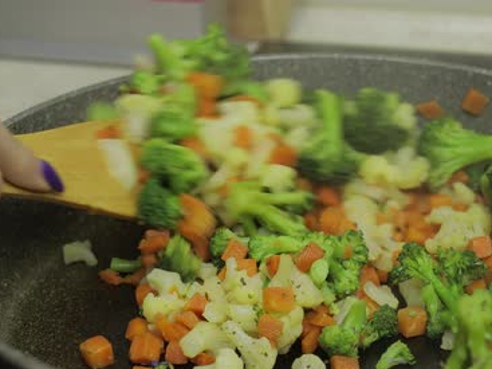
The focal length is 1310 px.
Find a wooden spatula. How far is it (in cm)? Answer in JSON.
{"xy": [79, 171], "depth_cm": 52.7}
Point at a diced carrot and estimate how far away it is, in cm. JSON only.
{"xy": [196, 219], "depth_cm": 54.5}
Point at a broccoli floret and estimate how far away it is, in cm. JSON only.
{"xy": [201, 57], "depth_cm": 57.1}
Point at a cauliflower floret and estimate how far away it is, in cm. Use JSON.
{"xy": [459, 227], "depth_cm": 55.2}
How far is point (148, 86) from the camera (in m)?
0.56
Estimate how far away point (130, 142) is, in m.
0.55
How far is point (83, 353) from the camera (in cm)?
51.8
